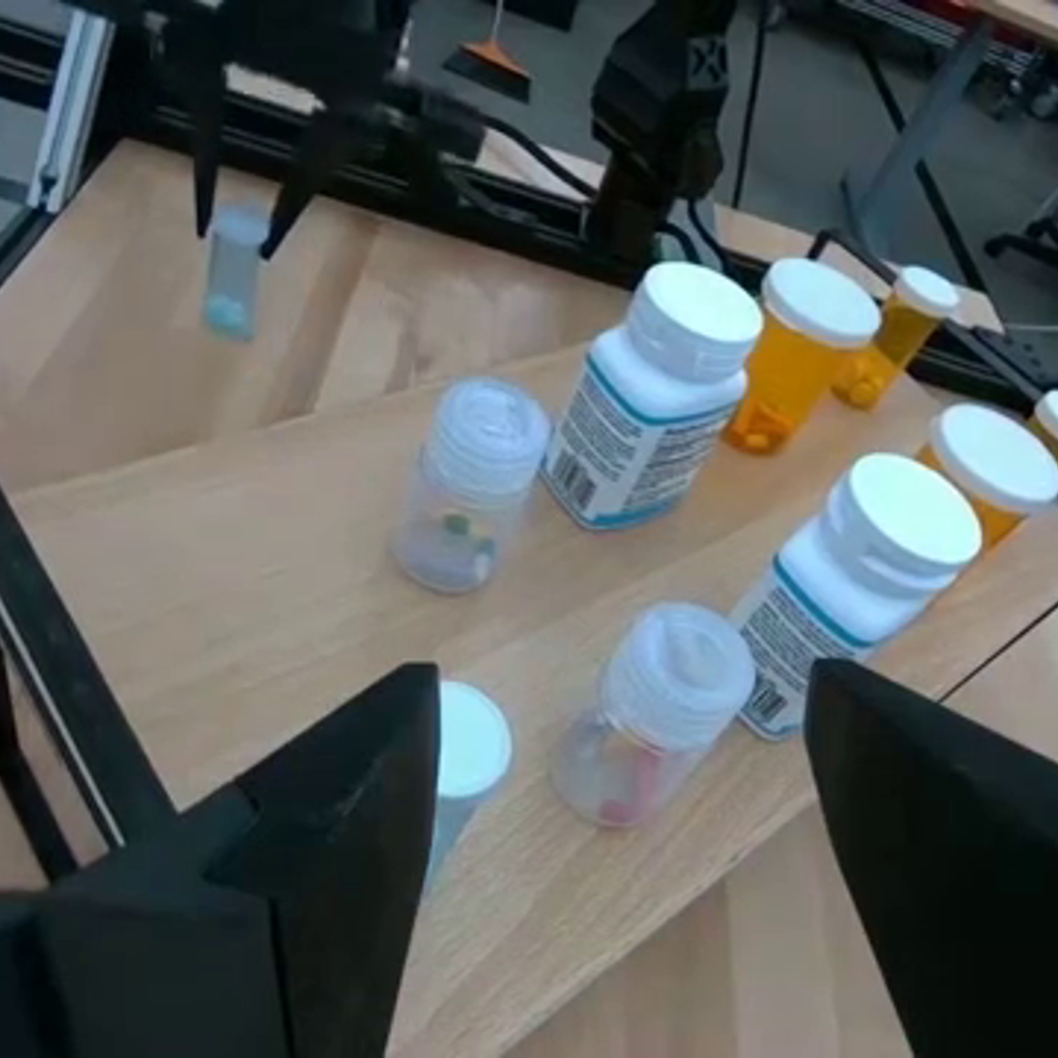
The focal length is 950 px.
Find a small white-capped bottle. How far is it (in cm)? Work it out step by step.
Pixel: (680, 674)
Edges: (601, 678), (705, 755)
Size in the image = √((705 − 601)² + (755 − 678)²) = 129 px
True size ≈ 3.0 cm
Depth = focal length × true size ÷ size in the image = 950 × 3.0 ÷ 129 = 22.1 cm
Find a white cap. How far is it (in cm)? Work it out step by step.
Pixel: (815, 298)
Edges: (769, 276), (877, 330)
Size in the image = √((877 − 769)² + (330 − 276)²) = 121 px
True size ≈ 4.3 cm
Depth = focal length × true size ÷ size in the image = 950 × 4.3 ÷ 121 = 33.8 cm
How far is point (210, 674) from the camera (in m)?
0.245
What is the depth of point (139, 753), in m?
0.192
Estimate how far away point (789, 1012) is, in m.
0.383
